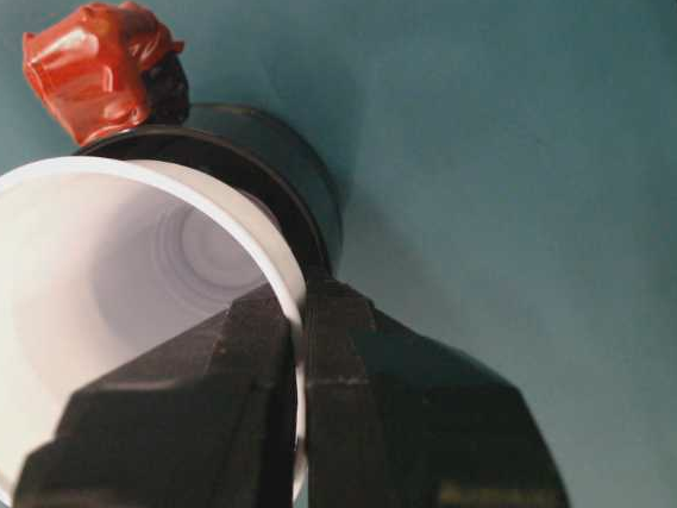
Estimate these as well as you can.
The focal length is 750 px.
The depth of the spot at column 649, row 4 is 8 inches.
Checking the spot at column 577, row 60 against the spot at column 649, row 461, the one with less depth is the spot at column 577, row 60.
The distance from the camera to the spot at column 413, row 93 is 9 inches.
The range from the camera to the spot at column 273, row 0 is 8 inches.
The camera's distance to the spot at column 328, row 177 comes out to 9 inches.
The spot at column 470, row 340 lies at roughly 9 inches from the camera.
